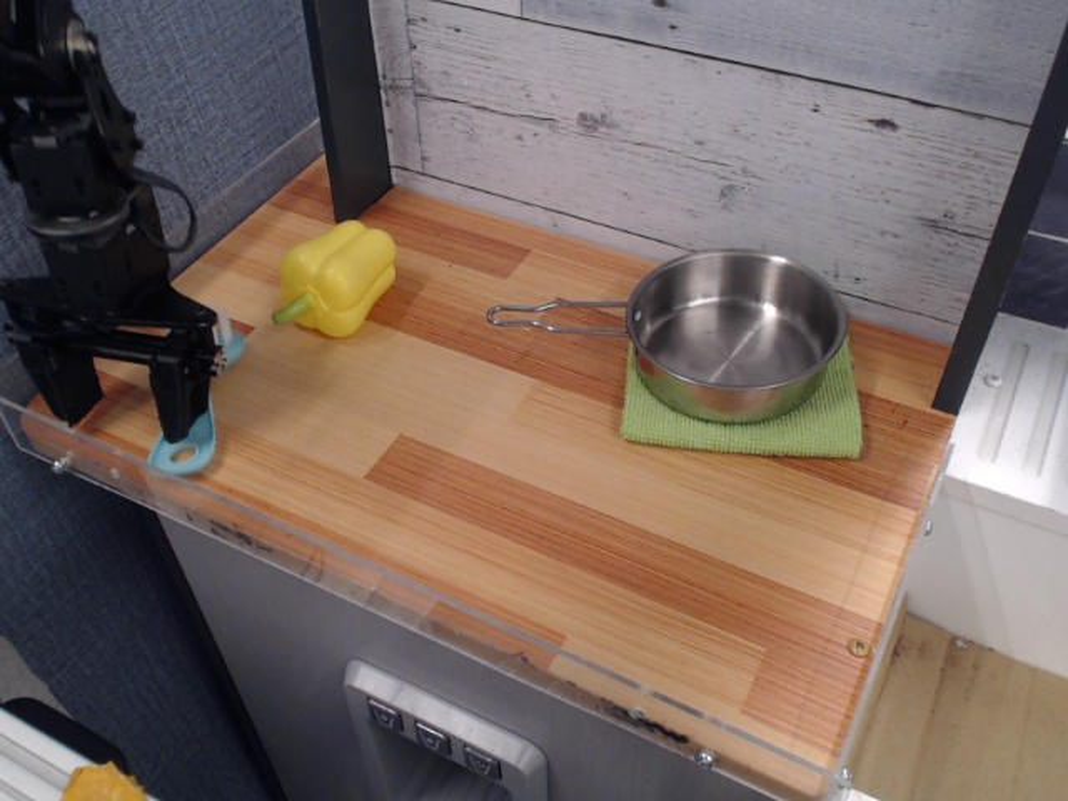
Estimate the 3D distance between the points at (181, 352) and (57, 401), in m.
0.08
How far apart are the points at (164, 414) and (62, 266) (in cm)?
7.7
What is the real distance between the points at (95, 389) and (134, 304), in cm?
7.5
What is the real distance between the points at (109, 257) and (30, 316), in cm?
6.1
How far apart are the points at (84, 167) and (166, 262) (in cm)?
7.4
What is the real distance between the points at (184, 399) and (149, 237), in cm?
7.1
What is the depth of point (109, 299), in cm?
42.0
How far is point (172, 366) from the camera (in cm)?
43.0
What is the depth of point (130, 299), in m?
0.43
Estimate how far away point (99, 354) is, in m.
0.45
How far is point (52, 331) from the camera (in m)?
0.45
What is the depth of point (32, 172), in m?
0.39
